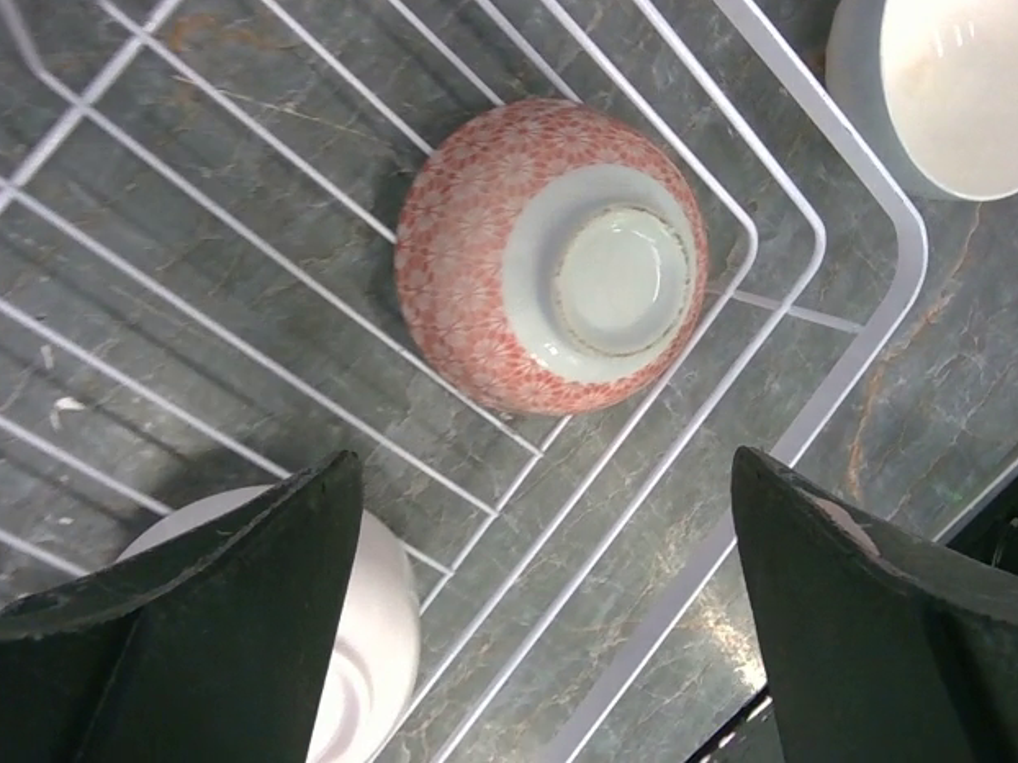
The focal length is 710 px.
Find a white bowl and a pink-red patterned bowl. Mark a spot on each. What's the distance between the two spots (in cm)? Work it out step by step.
White bowl: pixel (963, 54), depth ≈ 31.2 cm
Pink-red patterned bowl: pixel (549, 226), depth ≈ 20.8 cm
Gap across the image ≈ 20.9 cm
Depth gap = 31.2 − 20.8 = 10.4 cm
Distance = √(gap across the image² + depth gap²) = √(20.9² + 10.4²) = 23.3 cm
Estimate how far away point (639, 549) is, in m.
0.34
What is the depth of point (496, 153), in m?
0.22
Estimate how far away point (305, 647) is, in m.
0.11
